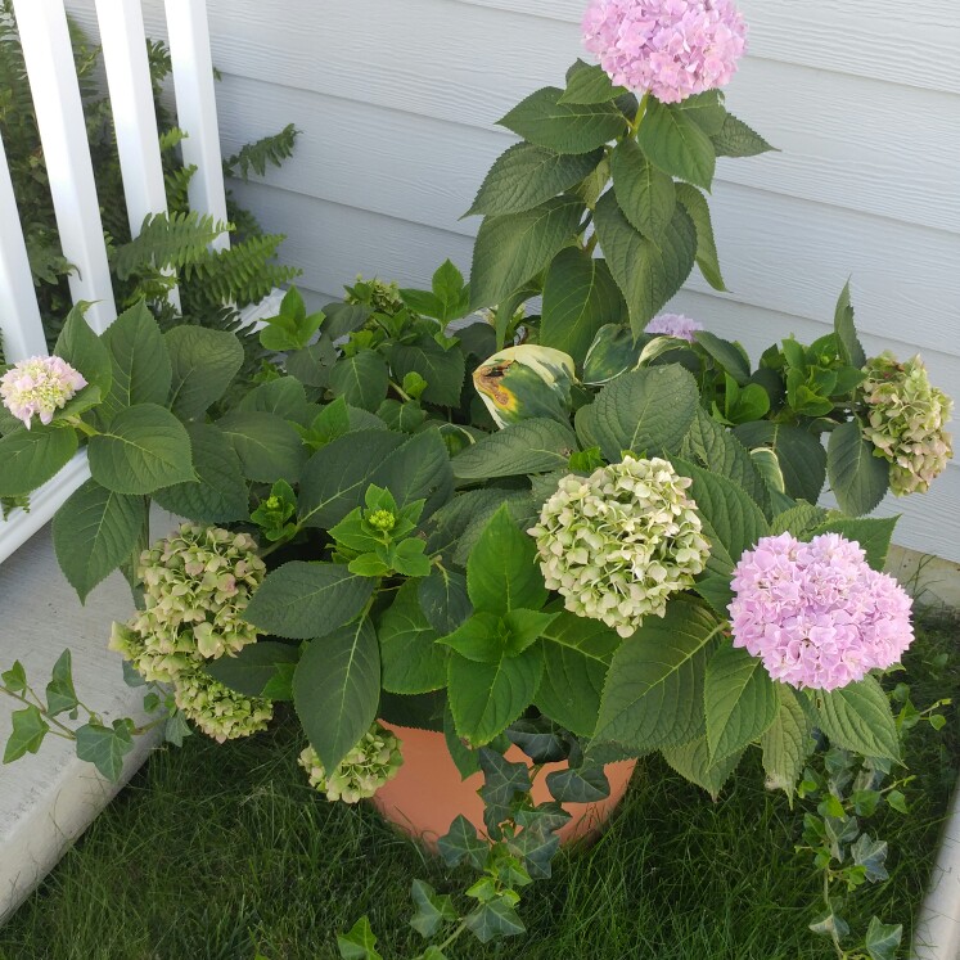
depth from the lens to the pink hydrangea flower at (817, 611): 1.35m
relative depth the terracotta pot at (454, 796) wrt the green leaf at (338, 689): 0.27m
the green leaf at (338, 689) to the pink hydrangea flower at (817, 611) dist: 0.49m
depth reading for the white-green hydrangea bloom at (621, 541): 1.40m
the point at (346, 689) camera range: 1.56m
